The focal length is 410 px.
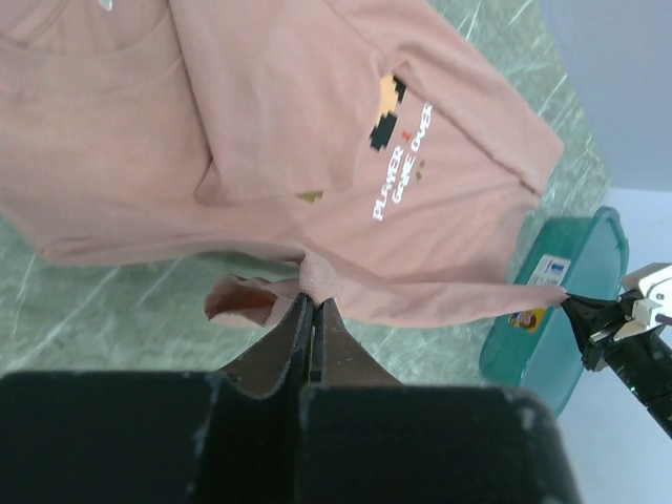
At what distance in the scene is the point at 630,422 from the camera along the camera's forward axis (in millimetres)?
694

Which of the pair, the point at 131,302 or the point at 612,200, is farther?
the point at 612,200

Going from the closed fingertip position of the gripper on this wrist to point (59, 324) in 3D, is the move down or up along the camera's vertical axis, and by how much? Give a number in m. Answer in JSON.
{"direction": "down", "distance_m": 0.031}

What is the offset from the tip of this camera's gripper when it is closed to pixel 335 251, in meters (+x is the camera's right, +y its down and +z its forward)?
(0.007, -0.021, 0.266)

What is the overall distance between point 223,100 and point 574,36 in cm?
50.9

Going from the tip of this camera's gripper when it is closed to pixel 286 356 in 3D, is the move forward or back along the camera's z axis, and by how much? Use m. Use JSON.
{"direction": "back", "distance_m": 0.061}

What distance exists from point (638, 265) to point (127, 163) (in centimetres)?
87.5

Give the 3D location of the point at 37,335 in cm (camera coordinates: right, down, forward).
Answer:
(-20.0, 5.4, 27.3)

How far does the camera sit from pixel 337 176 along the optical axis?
1.268 ft

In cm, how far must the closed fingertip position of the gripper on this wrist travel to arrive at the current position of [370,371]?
7.0

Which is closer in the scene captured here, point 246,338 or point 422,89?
point 246,338

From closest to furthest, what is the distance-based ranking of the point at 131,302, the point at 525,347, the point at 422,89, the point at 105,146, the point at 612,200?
the point at 105,146 < the point at 131,302 < the point at 422,89 < the point at 525,347 < the point at 612,200

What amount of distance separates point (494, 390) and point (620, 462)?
0.868 m

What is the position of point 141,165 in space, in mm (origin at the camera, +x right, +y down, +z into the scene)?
(-135, -62, 285)

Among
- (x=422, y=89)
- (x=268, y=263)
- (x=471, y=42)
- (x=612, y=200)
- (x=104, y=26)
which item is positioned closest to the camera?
(x=104, y=26)

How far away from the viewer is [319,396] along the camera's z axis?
3.3cm

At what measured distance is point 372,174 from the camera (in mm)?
414

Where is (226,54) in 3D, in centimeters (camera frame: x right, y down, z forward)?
(-7.7, -14.3, 29.2)

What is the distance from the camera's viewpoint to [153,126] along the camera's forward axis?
0.281 metres

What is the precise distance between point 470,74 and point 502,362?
421 millimetres

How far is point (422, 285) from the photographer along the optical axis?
0.473m

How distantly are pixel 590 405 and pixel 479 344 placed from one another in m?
0.281

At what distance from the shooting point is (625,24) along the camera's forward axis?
19.77 inches

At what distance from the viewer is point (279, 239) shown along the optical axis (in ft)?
1.219

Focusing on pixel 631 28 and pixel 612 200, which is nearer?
pixel 631 28

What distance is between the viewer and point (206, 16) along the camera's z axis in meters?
0.277

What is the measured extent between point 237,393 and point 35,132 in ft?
0.909
